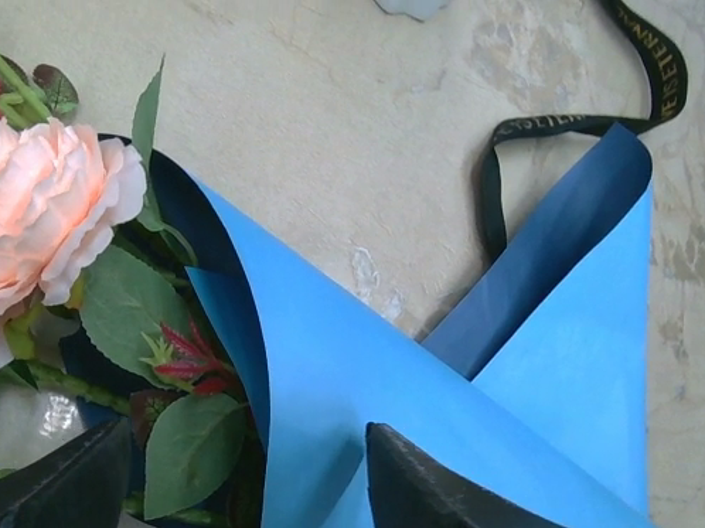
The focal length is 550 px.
When the black ribbon located at (658, 54) and the peach rose located at (2, 225) are compared by distance to the fingertips, the closer is the peach rose.
